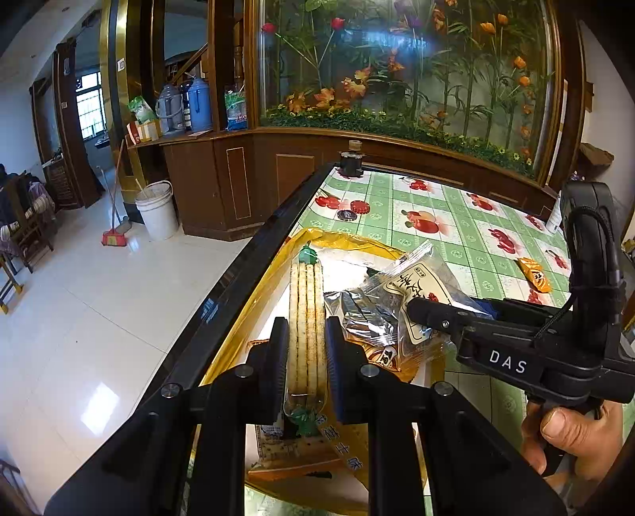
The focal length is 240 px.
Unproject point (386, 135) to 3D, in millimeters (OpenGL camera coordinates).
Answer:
(432, 666, -1134)

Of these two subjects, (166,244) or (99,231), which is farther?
(99,231)

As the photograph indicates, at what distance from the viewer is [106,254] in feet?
5.006

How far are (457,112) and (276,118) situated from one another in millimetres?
1030

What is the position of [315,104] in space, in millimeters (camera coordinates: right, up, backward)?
(56, 839, -1127)

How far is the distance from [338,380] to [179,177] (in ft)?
5.431

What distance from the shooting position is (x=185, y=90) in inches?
44.36

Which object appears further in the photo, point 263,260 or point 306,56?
point 306,56

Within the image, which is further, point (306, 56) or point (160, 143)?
point (160, 143)

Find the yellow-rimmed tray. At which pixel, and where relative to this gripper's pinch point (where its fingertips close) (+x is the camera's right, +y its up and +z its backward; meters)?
(349, 240), offset (0.059, 0.061, -0.187)

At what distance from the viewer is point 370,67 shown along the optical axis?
92.4 centimetres

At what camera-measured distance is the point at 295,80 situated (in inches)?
42.62

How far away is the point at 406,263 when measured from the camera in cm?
19.5

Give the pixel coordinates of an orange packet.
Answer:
(535, 274)

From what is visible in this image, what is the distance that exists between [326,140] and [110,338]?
1610mm

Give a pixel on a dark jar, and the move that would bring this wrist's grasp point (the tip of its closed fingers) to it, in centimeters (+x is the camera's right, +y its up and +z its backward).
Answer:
(351, 163), offset (11.7, 27.9, -44.4)

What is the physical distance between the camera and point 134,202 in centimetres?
173.2

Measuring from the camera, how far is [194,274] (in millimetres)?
1382

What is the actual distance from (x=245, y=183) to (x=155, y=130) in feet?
2.647

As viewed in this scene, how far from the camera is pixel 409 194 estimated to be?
53.1cm
